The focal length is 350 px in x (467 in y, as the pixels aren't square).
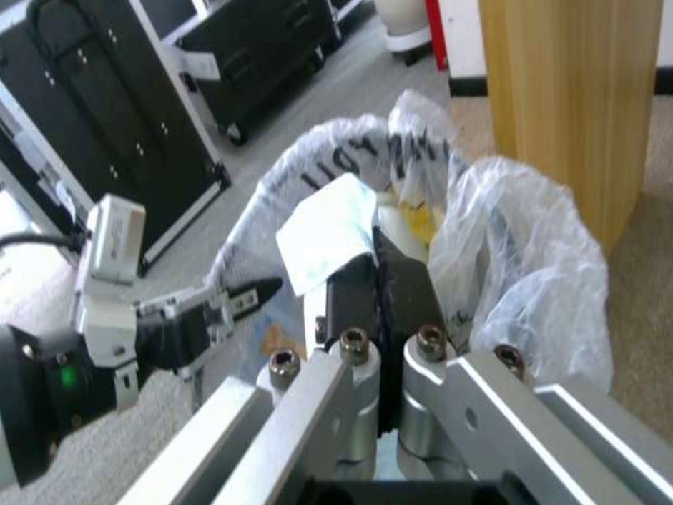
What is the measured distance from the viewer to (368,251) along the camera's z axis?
0.430 ft

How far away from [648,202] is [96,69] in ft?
4.591

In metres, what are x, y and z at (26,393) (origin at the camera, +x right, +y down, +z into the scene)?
(-0.147, 0.050, 0.164)

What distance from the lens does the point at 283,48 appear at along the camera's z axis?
1.594 metres

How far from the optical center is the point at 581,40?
0.340 metres

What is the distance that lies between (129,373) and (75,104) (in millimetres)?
1160

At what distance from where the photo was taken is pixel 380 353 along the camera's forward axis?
10.6 centimetres

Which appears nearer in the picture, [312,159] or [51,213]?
[312,159]

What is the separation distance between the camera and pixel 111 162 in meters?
1.138

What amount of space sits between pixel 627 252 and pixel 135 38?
1350mm

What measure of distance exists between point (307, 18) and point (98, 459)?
1.528 metres

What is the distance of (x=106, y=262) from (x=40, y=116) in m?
1.130

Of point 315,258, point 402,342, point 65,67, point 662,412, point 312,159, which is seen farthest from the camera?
point 65,67

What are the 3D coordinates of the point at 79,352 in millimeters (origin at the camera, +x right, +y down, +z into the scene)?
(-137, 40, 185)

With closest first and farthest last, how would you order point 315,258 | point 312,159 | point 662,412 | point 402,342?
point 402,342, point 315,258, point 312,159, point 662,412

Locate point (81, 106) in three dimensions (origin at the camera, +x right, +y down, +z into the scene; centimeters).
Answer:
(-78.7, -33.8, 106.5)

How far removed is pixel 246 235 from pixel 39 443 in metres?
0.151

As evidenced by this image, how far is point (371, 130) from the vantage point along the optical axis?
248mm

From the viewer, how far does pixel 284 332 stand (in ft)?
0.992

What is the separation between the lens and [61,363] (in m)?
0.180

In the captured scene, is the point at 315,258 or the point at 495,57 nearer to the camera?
the point at 315,258

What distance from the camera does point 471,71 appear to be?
975mm
